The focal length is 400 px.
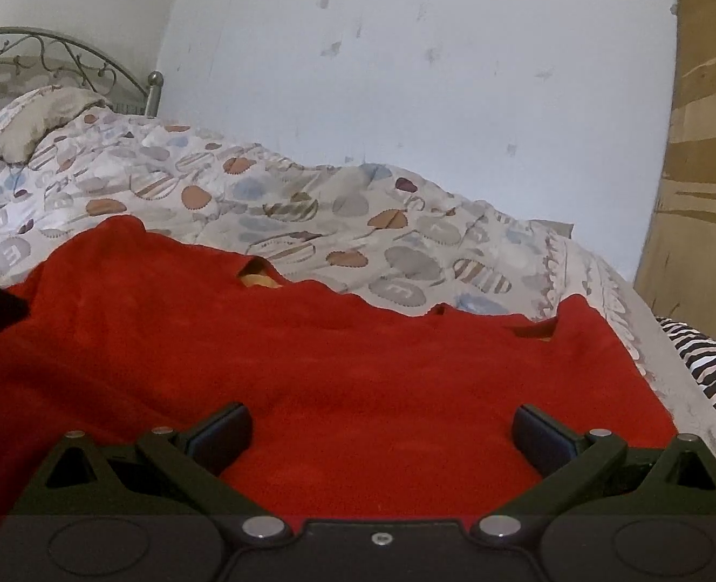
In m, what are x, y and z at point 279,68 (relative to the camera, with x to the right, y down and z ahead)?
(-0.347, -0.959, 1.530)

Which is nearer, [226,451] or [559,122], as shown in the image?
[226,451]

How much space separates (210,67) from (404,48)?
0.917 m

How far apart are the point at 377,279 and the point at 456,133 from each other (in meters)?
1.199

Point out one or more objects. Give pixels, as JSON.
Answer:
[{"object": "red fleece garment", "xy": [378, 373]}, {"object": "bed", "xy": [713, 427]}]

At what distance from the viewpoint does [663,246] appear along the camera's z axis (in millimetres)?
1104

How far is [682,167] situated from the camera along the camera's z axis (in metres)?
1.007

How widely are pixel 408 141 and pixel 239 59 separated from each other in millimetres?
883

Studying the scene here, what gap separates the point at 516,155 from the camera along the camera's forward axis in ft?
4.447

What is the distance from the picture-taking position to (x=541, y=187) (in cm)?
135.2

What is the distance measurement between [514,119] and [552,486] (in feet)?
5.026

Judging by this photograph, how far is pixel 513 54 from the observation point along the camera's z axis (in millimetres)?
1265

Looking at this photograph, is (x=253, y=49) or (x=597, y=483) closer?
(x=597, y=483)

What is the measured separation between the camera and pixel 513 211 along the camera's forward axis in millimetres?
1403

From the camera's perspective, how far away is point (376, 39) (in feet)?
4.581

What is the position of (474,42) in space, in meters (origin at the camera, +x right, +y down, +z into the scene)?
(0.429, -0.964, 1.298)

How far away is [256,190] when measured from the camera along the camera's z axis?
2.081 ft

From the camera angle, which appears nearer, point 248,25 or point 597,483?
point 597,483
